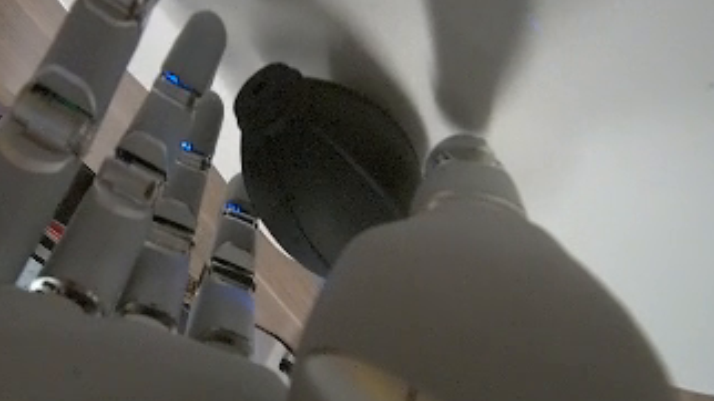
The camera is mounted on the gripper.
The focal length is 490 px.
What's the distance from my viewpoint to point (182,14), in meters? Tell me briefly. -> 0.148 meters, roughly.
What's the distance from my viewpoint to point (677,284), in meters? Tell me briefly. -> 0.154 meters, roughly.
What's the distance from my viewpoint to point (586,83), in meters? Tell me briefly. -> 0.117 meters, roughly.
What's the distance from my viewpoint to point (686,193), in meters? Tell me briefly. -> 0.129 meters, roughly.
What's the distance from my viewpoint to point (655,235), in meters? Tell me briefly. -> 0.144 meters, roughly.
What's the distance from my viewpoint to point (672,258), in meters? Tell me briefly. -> 0.147 meters, roughly.
